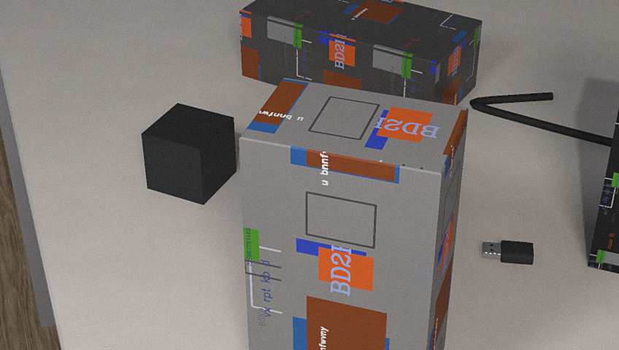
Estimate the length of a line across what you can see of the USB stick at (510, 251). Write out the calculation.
True size: about 3.3 cm
Endpoints: (483, 249), (533, 253)
Apparent size = sqrt((533 - 483)^2 + (253 - 249)^2) = 50 px
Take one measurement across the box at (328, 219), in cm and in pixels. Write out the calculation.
True size: about 11.4 cm
Endpoints: (242, 211), (455, 232)
Apparent size = sqrt((455 - 242)^2 + (232 - 211)^2) = 214 px
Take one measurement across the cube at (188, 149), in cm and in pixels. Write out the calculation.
True size: about 6.7 cm
Endpoints: (177, 197), (199, 109)
Apparent size = sqrt((199 - 177)^2 + (197 - 109)^2) = 91 px
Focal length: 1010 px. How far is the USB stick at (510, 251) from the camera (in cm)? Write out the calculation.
Distance = focal length * true size / apparent size = 1010 * 3.3 / 50 = 66.7 cm
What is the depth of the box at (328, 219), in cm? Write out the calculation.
Distance = focal length * true size / apparent size = 1010 * 11.4 / 214 = 53.8 cm
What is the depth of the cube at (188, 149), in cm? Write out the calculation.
Distance = focal length * true size / apparent size = 1010 * 6.7 / 91 = 74.4 cm
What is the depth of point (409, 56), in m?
0.779
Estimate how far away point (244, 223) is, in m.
0.515
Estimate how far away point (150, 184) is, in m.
0.737
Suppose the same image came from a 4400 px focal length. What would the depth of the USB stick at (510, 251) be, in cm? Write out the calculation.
Distance = focal length * true size / apparent size = 4400 * 3.3 / 50 = 290.4 cm
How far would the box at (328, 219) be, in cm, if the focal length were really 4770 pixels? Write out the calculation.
Distance = focal length * true size / apparent size = 4770 * 11.4 / 214 = 254.1 cm
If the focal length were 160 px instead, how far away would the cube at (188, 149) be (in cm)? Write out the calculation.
Distance = focal length * true size / apparent size = 160 * 6.7 / 91 = 11.8 cm
